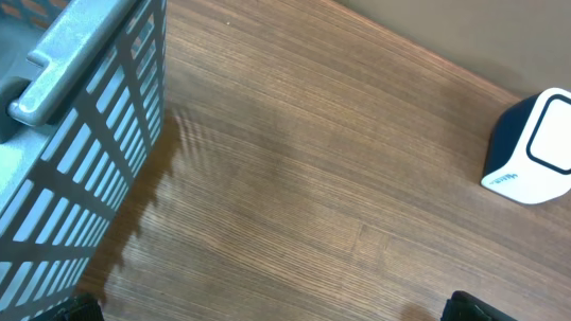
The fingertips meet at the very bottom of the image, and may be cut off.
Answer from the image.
Query: to reach the grey slatted plastic basket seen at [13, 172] do the jaws go right? (yes/no)
Result: no
Query: What's the camera's distance to the grey slatted plastic basket?
Result: I'd say 4.2 in.
Query: Which direction along the image's vertical axis must the gripper shift to point at the grey slatted plastic basket?
Result: Up, in its own frame.
